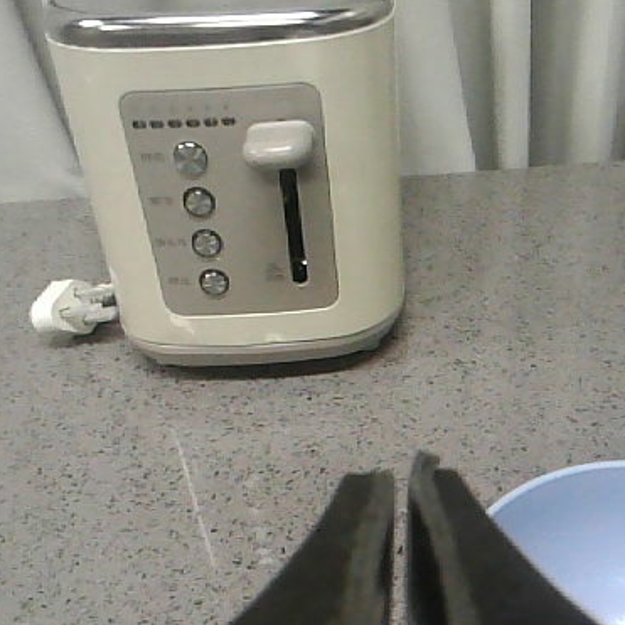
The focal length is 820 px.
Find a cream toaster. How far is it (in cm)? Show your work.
Location: (228, 91)
Edge pixels: (83, 168), (398, 157)
Size in the image = √((398 - 83)² + (168 - 157)²) = 315 px
Real size ≈ 14.0 cm
Distance from the camera = focal length × real size / size in the image = 820 × 14.0 / 315 = 36.4 cm
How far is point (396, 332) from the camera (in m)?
0.46
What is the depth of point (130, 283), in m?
0.40
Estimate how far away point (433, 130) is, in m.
0.62
